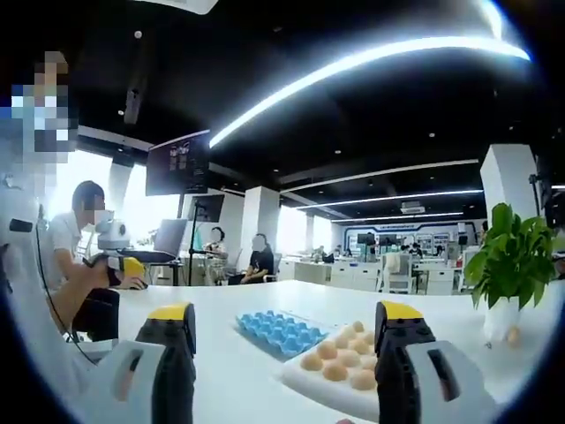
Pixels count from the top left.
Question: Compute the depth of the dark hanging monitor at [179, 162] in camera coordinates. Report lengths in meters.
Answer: 0.92 meters or so.

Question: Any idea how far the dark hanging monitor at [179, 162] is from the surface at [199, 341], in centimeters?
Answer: My estimate is 94 centimeters.

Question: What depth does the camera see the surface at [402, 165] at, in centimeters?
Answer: About 318 centimeters.

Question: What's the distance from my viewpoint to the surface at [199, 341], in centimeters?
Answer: The depth is 34 centimeters.

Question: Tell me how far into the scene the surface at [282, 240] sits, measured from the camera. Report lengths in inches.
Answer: Close to 225 inches.

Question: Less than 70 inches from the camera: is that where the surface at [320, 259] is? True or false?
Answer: False.

